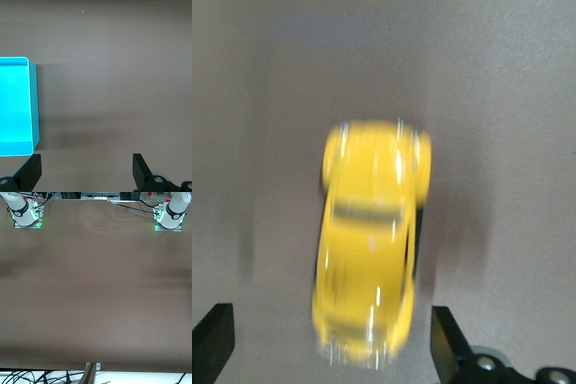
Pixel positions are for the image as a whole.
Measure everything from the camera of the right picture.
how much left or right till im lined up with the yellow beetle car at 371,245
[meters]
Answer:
right by 0.016 m
